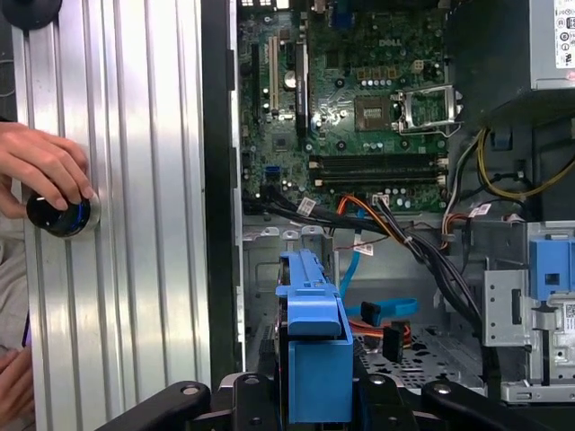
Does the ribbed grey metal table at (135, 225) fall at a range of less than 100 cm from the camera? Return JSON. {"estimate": true}
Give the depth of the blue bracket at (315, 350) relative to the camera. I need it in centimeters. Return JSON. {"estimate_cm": 11.6}
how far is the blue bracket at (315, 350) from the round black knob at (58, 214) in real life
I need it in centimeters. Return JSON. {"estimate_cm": 39.3}
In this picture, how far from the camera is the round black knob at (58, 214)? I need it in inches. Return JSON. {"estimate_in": 15.8}
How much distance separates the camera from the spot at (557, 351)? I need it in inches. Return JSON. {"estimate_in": 10.9}
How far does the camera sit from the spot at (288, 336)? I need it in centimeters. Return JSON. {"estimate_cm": 12.0}
